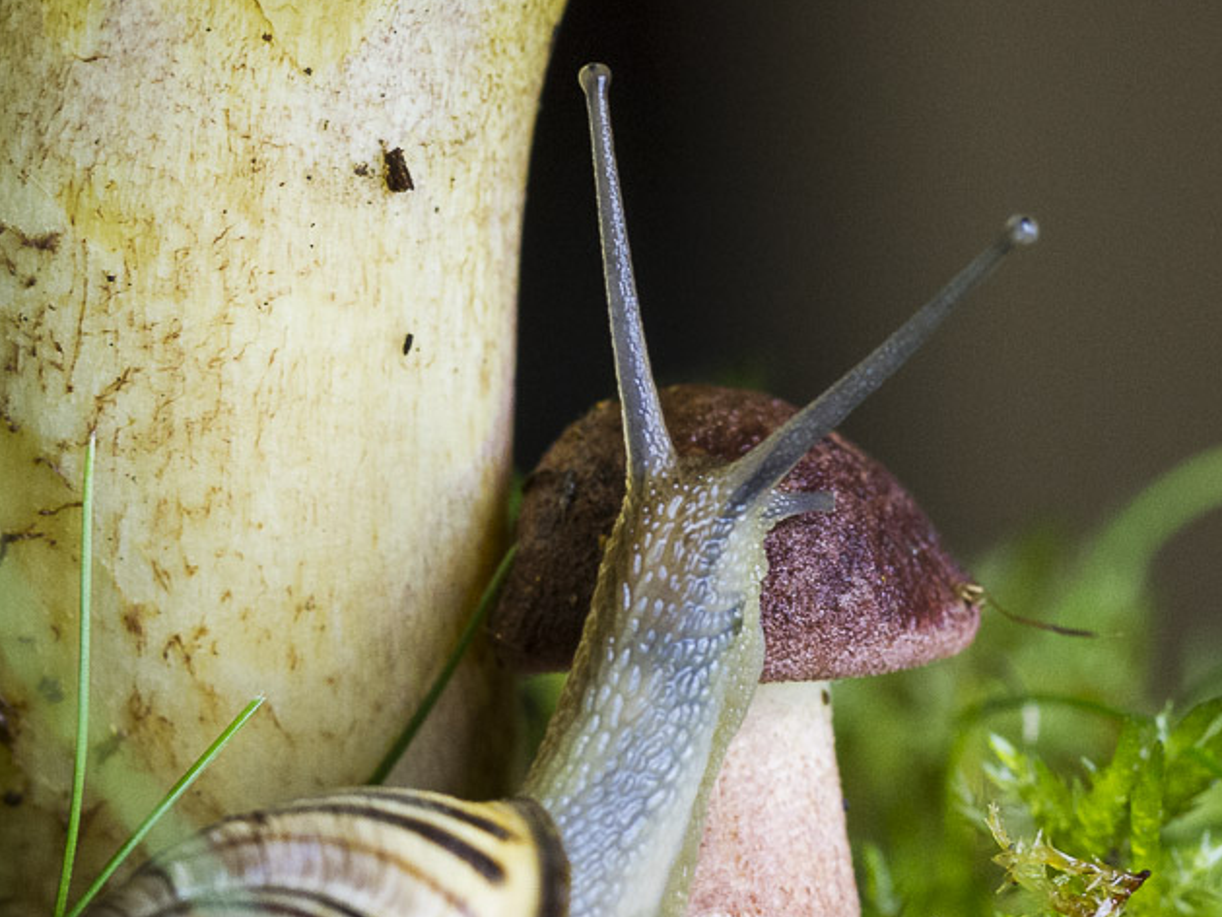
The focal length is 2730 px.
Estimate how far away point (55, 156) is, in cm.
9.2
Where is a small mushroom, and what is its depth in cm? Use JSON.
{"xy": [770, 766], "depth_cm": 10.0}
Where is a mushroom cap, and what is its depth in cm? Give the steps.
Location: (811, 560)
Opposite edges: (523, 513), (974, 587)
Apparent size = √((974 − 523)² + (587 − 513)²) = 457 px
True size ≈ 1.7 cm
Distance from the camera = focal length × true size ÷ apparent size = 2730 × 1.7 ÷ 457 = 10.2 cm
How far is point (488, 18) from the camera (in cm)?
9.8
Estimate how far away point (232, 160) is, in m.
0.093
